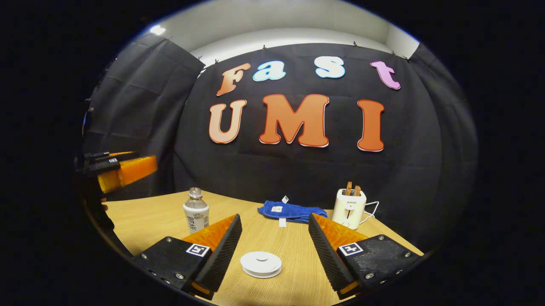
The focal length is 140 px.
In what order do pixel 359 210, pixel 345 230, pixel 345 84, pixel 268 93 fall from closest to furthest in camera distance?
pixel 345 230, pixel 359 210, pixel 345 84, pixel 268 93

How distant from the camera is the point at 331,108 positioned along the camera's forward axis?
1.996 feet

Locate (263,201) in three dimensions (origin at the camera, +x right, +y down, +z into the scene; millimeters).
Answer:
(-58, 293, 735)

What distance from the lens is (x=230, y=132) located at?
2.626 ft

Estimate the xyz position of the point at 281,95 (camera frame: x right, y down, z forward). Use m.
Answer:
(0.047, -0.396, 0.711)

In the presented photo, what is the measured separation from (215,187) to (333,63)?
120.3 cm

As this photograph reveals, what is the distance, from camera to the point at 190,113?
0.973 meters

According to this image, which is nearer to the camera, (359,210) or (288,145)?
(359,210)

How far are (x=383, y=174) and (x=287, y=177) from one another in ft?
1.668

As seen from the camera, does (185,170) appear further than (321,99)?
Yes

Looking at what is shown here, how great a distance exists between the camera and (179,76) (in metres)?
0.810

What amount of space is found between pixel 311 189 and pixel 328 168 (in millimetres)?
147

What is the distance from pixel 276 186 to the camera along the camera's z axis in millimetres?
713

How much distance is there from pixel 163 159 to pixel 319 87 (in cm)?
120.0

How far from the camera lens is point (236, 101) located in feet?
2.671

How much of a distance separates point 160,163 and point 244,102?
0.801 meters

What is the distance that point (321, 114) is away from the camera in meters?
0.628

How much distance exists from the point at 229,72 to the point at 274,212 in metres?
1.193

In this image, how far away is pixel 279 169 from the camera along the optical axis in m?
0.708

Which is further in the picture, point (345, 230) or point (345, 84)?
point (345, 84)

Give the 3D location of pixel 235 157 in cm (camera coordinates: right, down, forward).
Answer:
(-22.4, 1.0, 78.2)

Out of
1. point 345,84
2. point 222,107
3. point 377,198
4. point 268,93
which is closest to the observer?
point 377,198

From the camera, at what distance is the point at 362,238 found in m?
0.074
